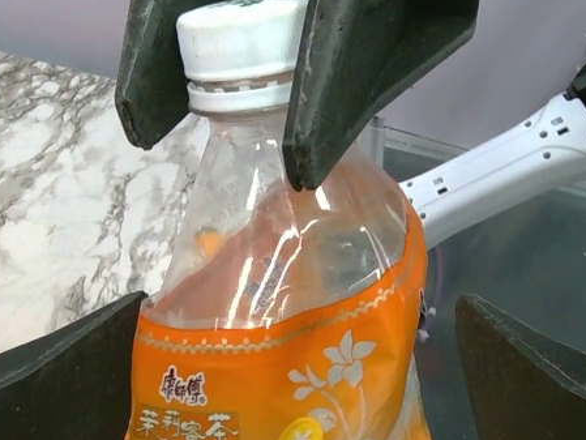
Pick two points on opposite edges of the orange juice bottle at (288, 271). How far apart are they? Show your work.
Actual size ≈ 5.5 cm
Edges: (169, 271), (424, 271)
Size in the image = 424 - 169 = 255 px
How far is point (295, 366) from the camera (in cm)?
9.6
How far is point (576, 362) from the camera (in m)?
0.09
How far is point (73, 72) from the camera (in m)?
0.67
